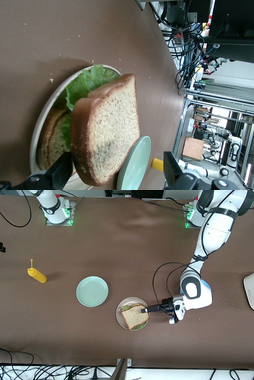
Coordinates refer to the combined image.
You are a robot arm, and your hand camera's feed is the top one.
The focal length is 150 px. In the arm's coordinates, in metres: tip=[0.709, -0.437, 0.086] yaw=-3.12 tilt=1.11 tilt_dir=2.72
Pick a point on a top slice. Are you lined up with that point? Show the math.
Top slice: pixel (107, 131)
Where the gripper would land if lowered straight down: (111, 151)
Error right in the picture ≈ 0.001 m
Error up in the picture ≈ 0.027 m
Picture right, in the arm's axes = (cos(yaw), sin(yaw)) = (cos(-3.12), sin(-3.12)) = (-1.000, -0.022)
Picture up, in the arm's axes = (-sin(yaw), cos(yaw)) = (0.022, -1.000)
Move = error right · picture right + error up · picture up = 0.001 · (-1.000, -0.022) + 0.027 · (0.022, -1.000) = (0.000, -0.027) m
New position = tip + move = (0.709, -0.437) + (0.000, -0.027) = (0.709, -0.464) m
Distance to move = √(0.000² + (-0.027)²) = 0.027 m
Lined up (within 0.02 m)? 0.027 ≥ 0.02, so no
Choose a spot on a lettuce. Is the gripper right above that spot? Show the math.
Lettuce: pixel (87, 83)
Where the gripper would land if lowered straight down: (111, 151)
Error right in the picture ≈ 0.034 m, after correcting for the viewing angle (in raw pixels, the point is left of the landing spot)
Error up in the picture ≈ 0.058 m
Picture right, in the arm's axes = (cos(yaw), sin(yaw)) = (cos(-3.12), sin(-3.12)) = (-1.000, -0.022)
Picture up, in the arm's axes = (-sin(yaw), cos(yaw)) = (0.022, -1.000)
Move = error right · picture right + error up · picture up = 0.034 · (-1.000, -0.022) + 0.058 · (0.022, -1.000) = (-0.033, -0.059) m
New position = tip + move = (0.709, -0.437) + (-0.033, -0.059) = (0.676, -0.496) m
Distance to move = √((-0.033)² + (-0.059)²) = 0.068 m
Lined up (within 0.02 m)? 0.068 ≥ 0.02, so no
